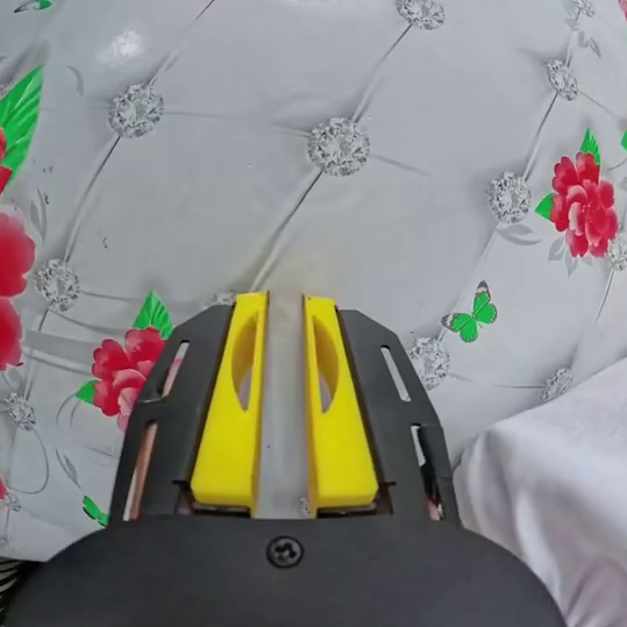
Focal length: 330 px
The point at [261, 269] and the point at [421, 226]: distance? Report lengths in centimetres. Straight line: 9.0 centimetres.
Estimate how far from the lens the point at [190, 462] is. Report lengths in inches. Roughly 2.6 inches from the viewpoint.
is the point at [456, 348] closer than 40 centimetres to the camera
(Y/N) Y.
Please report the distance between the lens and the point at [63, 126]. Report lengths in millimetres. The depth is 135 millimetres.
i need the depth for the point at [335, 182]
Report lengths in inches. Approximately 6.3 inches.
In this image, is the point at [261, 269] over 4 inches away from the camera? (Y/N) Y.
